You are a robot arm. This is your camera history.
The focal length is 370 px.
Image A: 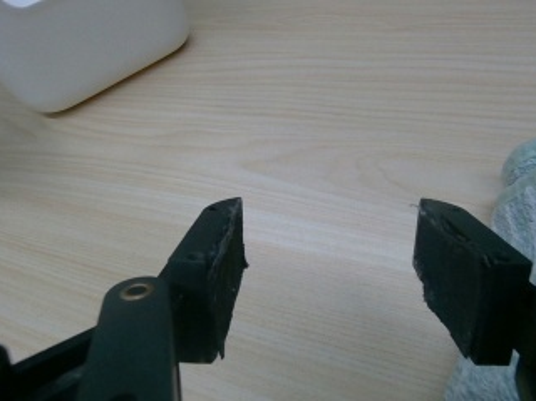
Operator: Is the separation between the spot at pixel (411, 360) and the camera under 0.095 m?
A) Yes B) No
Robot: B) No
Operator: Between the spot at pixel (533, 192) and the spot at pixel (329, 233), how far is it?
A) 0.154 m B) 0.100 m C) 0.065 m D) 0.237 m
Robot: B) 0.100 m
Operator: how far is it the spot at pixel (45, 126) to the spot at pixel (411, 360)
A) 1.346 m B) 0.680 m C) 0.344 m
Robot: C) 0.344 m
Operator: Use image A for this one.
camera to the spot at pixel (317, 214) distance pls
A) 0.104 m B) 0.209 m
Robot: B) 0.209 m
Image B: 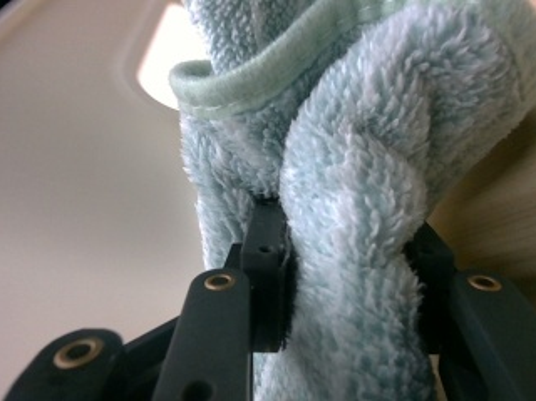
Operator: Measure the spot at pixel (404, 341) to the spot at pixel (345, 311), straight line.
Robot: 0.012 m.
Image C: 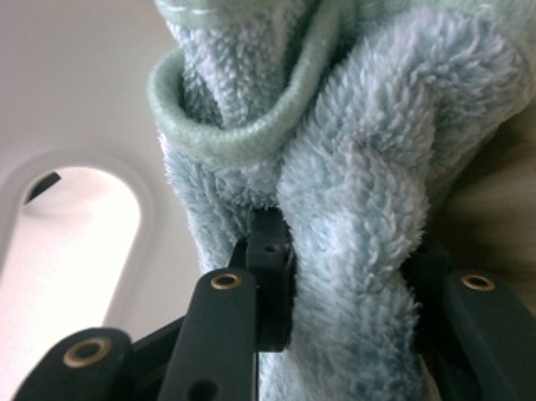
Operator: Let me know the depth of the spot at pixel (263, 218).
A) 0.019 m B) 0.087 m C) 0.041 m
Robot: B) 0.087 m
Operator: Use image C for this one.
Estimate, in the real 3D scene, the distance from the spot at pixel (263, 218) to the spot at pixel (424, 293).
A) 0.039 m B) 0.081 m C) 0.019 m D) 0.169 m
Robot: A) 0.039 m
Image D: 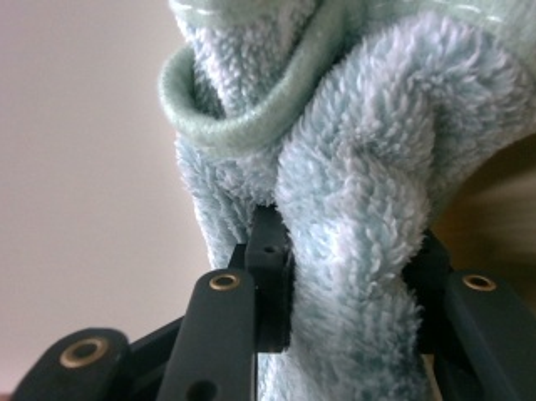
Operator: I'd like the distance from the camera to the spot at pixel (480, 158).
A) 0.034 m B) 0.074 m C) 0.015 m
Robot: B) 0.074 m
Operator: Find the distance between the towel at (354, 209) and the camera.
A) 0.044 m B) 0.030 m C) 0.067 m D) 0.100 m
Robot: C) 0.067 m
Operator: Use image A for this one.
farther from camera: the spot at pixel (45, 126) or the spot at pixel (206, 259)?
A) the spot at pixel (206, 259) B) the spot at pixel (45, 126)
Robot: B) the spot at pixel (45, 126)
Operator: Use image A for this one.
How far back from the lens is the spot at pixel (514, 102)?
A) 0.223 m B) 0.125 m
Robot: A) 0.223 m
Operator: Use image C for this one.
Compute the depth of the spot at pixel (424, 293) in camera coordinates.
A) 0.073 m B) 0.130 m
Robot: A) 0.073 m
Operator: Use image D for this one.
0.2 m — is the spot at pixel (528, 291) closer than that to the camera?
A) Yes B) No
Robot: A) Yes
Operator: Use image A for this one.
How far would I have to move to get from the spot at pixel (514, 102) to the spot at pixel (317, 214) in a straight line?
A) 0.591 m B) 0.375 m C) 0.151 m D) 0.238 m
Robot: C) 0.151 m
